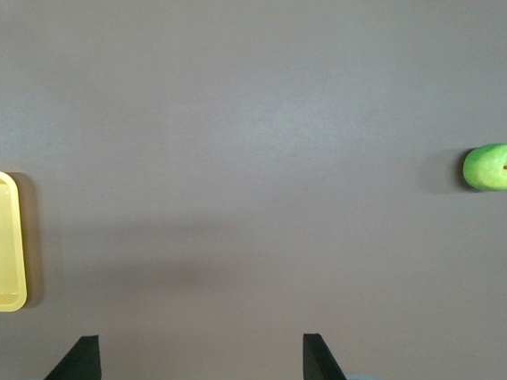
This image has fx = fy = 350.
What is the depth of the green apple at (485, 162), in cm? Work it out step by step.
True size: about 7.2 cm
Opposite edges: (485, 145), (485, 189)
Apparent size = 189 - 145 = 44 px
Distance = focal length * true size / apparent size = 350 * 7.2 / 44 = 57.3 cm
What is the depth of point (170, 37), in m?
0.59
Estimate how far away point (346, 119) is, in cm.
60.3
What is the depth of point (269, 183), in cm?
62.3
